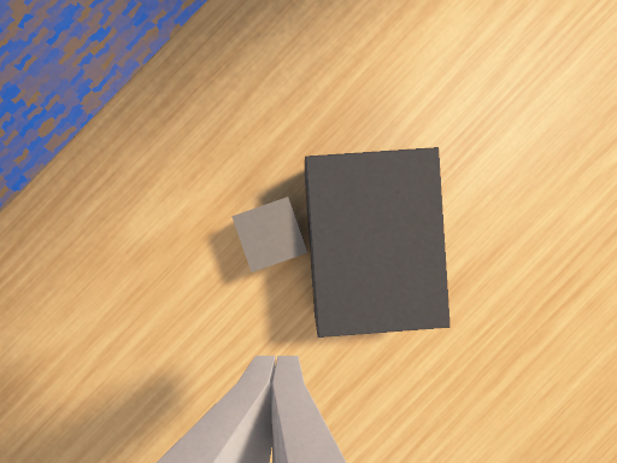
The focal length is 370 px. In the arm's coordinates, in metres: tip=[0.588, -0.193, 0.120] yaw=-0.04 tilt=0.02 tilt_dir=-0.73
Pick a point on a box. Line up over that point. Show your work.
Box: at (376, 241)
Going straight down, the gripper lands at: (287, 316)
Error right in the image ≈ 0.044 m
Error up in the image ≈ 0.046 m
Image right, in the arm's axes = (cos(yaw), sin(yaw)) = (cos(-0.04), sin(-0.04)) = (0.999, -0.040)
Image up, in the arm's axes = (-sin(yaw), cos(yaw)) = (0.040, 0.999)
Move = error right · image right + error up · image up = 0.044 · (0.999, -0.040) + 0.046 · (0.040, 0.999) = (0.046, 0.044) m
New position = tip + move = (0.588, -0.193) + (0.046, 0.044) = (0.634, -0.149) m
Distance to move = √(0.046² + 0.044²) = 0.064 m
Lined up before the move (within 0.02 m)? 0.064 ≥ 0.02, so no
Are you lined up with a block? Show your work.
Block: at (269, 234)
Going straight down, the gripper lands at: (287, 316)
Error right in the image ≈ -0.007 m
Error up in the image ≈ 0.049 m
Image right, in the arm's axes = (cos(yaw), sin(yaw)) = (cos(-0.04), sin(-0.04)) = (0.999, -0.040)
Image up, in the arm's axes = (-sin(yaw), cos(yaw)) = (0.040, 0.999)
Move = error right · image right + error up · image up = -0.007 · (0.999, -0.040) + 0.049 · (0.040, 0.999) = (-0.005, 0.049) m
New position = tip + move = (0.588, -0.193) + (-0.005, 0.049) = (0.583, -0.144) m
Distance to move = √((-0.005)² + 0.049²) = 0.049 m
Lined up (within 0.02 m)? 0.049 ≥ 0.02, so no
